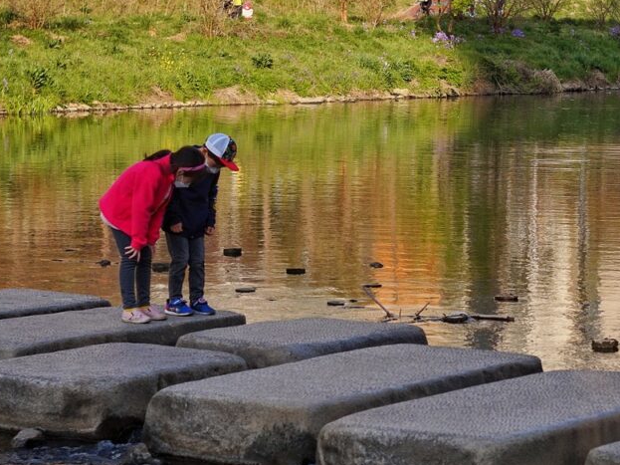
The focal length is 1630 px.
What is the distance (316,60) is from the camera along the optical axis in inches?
1641

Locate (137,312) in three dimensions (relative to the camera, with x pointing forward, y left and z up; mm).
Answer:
(9635, 1009, -467)

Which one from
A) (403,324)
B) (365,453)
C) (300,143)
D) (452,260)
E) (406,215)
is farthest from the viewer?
(300,143)

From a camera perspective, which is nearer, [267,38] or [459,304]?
[459,304]

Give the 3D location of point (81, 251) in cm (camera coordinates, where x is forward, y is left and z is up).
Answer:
(1426, 198, -16)

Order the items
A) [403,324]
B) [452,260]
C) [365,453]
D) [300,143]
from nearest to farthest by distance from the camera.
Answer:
[365,453] → [403,324] → [452,260] → [300,143]

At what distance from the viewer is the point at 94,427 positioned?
8.06 metres

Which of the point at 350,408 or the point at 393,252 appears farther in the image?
the point at 393,252

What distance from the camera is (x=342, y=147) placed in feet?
82.6

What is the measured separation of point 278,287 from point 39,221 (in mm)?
4738

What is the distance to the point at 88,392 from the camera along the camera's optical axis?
8072 mm

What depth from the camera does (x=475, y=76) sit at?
43871 millimetres

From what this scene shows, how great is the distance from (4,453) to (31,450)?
131mm

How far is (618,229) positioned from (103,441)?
8.38m

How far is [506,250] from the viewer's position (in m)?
14.1

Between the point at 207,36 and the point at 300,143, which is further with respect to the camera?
the point at 207,36

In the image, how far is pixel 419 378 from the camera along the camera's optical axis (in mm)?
7912

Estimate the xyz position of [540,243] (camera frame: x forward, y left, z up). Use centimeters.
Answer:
(1451, -206, -10)

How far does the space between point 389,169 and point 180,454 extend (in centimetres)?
1397

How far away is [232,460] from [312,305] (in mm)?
3983

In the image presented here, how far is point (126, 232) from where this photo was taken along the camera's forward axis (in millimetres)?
9787

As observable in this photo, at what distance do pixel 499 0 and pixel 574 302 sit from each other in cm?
3981

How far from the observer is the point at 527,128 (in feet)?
96.1
